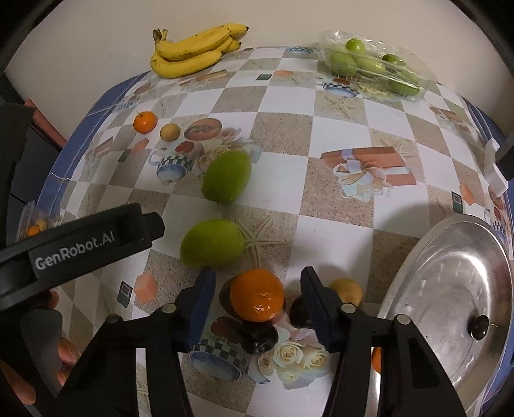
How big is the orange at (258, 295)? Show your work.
True size ~ 3.6 cm
Edges: (229, 295), (284, 295)
Size in the image = 284 - 229 = 55 px
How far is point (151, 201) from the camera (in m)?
0.197
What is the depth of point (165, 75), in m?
0.299
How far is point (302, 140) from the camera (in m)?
0.188
